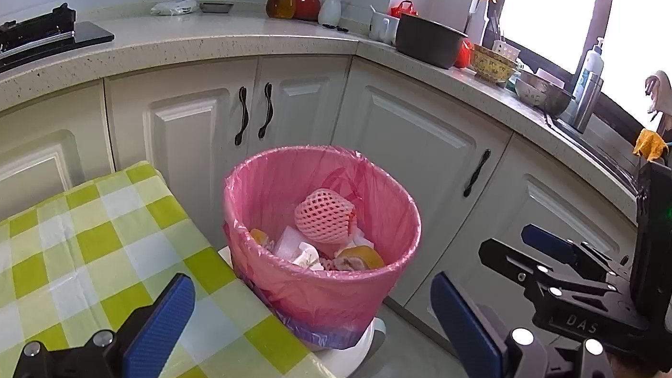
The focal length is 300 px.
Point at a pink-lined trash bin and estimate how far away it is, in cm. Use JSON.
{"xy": [328, 308], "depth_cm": 27.8}
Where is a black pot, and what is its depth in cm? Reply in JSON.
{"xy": [432, 42], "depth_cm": 57.8}
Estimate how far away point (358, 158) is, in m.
0.426
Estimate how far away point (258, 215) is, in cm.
44.5
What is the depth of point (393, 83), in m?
0.666
